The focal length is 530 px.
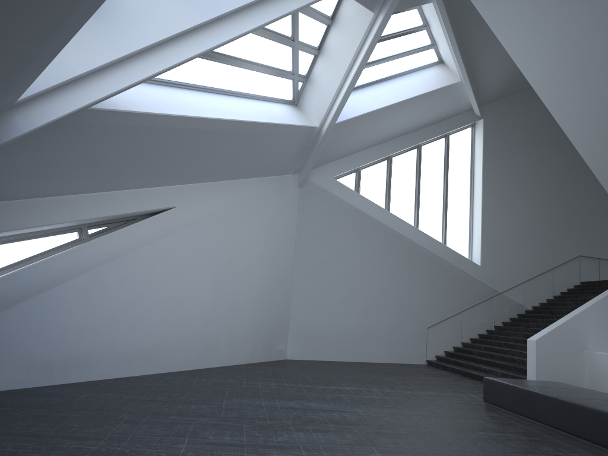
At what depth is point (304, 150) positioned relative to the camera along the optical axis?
16.2 metres

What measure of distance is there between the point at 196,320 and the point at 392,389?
15.5 feet

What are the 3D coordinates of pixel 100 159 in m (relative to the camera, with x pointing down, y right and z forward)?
(-1.23, -3.65, 9.42)

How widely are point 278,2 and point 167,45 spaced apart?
2.36m

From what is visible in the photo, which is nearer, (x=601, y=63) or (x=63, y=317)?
(x=63, y=317)

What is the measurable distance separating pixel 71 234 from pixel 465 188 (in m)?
15.4

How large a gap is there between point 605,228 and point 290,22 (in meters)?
17.6

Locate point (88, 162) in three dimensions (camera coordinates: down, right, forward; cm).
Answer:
(-115, -378, 925)

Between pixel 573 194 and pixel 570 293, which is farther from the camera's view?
pixel 573 194

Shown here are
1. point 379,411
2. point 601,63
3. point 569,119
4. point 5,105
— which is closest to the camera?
point 5,105

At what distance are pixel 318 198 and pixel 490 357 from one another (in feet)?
24.3

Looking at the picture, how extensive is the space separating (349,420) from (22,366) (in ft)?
17.0

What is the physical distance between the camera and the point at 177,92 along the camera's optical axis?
10969 millimetres

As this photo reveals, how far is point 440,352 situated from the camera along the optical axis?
18.8 metres

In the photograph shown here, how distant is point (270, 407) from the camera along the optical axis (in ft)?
27.0

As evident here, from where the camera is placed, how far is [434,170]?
66.9 feet

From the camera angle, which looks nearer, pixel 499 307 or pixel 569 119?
pixel 569 119

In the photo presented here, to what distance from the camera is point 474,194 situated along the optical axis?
20.8m

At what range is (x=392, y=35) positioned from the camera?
15843mm

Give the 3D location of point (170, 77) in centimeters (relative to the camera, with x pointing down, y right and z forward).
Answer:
(-312, -277, 1090)

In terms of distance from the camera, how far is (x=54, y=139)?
8242 millimetres

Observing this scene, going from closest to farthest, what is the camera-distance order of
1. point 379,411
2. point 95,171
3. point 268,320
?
1. point 379,411
2. point 95,171
3. point 268,320

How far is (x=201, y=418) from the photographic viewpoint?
710 cm
